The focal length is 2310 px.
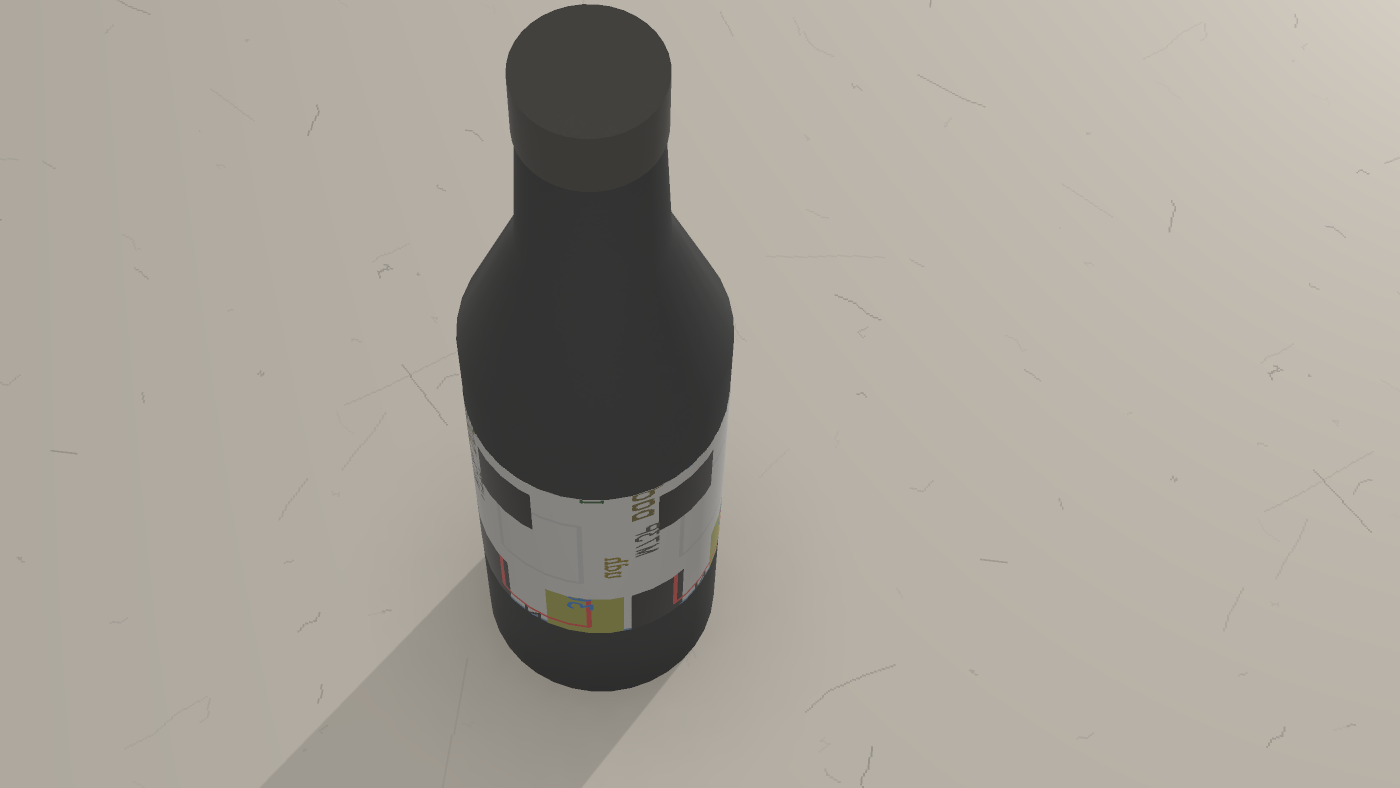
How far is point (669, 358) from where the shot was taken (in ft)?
1.560

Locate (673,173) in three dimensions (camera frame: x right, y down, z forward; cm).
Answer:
(-0.8, -6.5, 68.4)

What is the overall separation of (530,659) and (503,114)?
17.8 centimetres

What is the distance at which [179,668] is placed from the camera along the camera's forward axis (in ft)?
1.989

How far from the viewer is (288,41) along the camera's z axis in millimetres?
704

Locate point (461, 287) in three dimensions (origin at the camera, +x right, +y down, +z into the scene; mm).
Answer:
(-68, -31, 664)

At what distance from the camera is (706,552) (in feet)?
1.860

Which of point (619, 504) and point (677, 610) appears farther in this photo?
point (677, 610)

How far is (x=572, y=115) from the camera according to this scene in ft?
1.354

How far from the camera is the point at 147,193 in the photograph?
67.6cm

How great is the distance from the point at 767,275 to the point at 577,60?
0.836 ft

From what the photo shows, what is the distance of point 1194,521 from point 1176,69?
0.153 metres

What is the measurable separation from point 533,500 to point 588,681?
0.334 ft

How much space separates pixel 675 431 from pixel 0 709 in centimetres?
22.1

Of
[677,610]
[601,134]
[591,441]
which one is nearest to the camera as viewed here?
[601,134]

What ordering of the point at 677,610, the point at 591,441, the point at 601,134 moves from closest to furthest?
1. the point at 601,134
2. the point at 591,441
3. the point at 677,610

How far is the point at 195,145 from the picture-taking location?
0.685m

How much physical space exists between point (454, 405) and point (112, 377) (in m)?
0.096

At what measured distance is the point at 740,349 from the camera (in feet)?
2.154

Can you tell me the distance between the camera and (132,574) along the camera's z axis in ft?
2.030

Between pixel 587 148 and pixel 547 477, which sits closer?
pixel 587 148

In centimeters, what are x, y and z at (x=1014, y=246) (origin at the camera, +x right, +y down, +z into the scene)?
(9.2, -4.3, 67.5)
